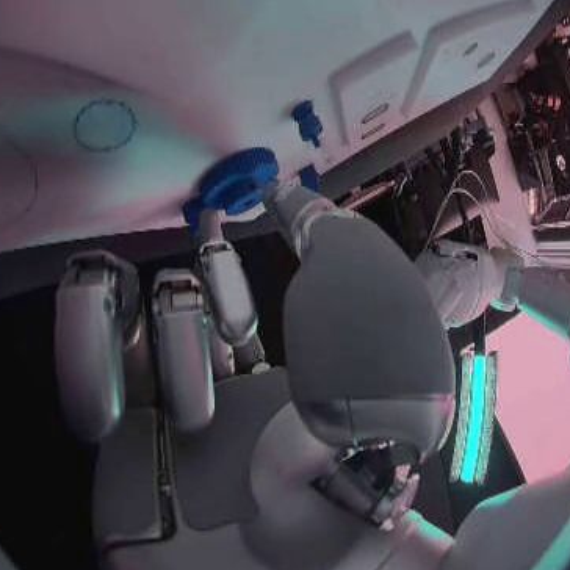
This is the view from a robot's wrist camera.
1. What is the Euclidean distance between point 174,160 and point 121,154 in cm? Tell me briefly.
3.0cm
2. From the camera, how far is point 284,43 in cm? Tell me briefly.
Approximately 5.5cm.
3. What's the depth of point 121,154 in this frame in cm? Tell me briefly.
Roughly 6.4cm.
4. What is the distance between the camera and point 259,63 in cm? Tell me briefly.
6.0cm.
